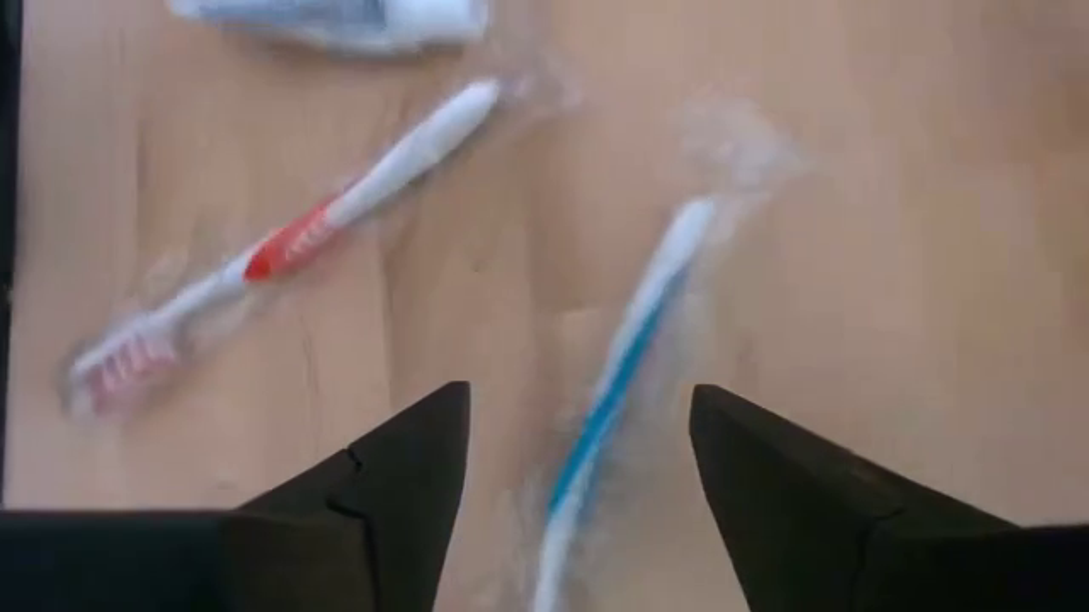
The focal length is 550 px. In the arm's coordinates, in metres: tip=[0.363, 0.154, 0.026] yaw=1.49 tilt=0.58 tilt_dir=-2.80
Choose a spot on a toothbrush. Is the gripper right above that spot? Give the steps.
Toothbrush: at (126, 362)
Where the gripper would land: (616, 400)
Error right in the picture: about -0.164 m
Error up in the picture: about 0.013 m
Picture right, in the arm's axes = (cos(yaw), sin(yaw)) = (cos(1.49), sin(1.49)) = (0.081, 0.997)
Picture up, in the arm's axes = (-sin(yaw), cos(yaw)) = (-0.997, 0.081)
Move = error right * picture right + error up * picture up = -0.164 * (0.081, 0.997) + 0.013 * (-0.997, 0.081) = (-0.026, -0.162) m
Target = tip + move = (0.363, 0.154) + (-0.026, -0.162) = (0.337, -0.008) m
Length of the move = sqrt((-0.026)^2 + (-0.162)^2) = 0.164 m
Lined up (within 0.02 m)? 0.164 >= 0.02, so no
